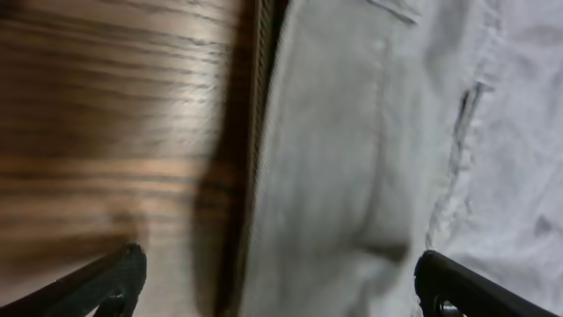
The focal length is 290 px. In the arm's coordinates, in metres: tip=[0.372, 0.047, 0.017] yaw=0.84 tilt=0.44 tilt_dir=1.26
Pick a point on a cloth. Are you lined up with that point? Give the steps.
Cloth: pixel (409, 166)
Going straight down, the gripper lands at: (254, 223)
Offset right in the picture ≈ 0.083 m
Offset up in the picture ≈ 0.015 m
Picture right, in the arm's axes = (cos(yaw), sin(yaw)) = (cos(0.84), sin(0.84)) = (0.667, 0.745)
Picture up, in the arm's axes = (-sin(yaw), cos(yaw)) = (-0.745, 0.667)
Move = offset right × picture right + offset up × picture up = 0.083 × (0.667, 0.745) + 0.015 × (-0.745, 0.667) = (0.044, 0.072) m
Goal = tip + move = (0.372, 0.047) + (0.044, 0.072) = (0.416, 0.119) m
Distance to move = √(0.044² + 0.072²) = 0.084 m
Lined up (within 0.02 m)? 0.084 ≥ 0.02, so no
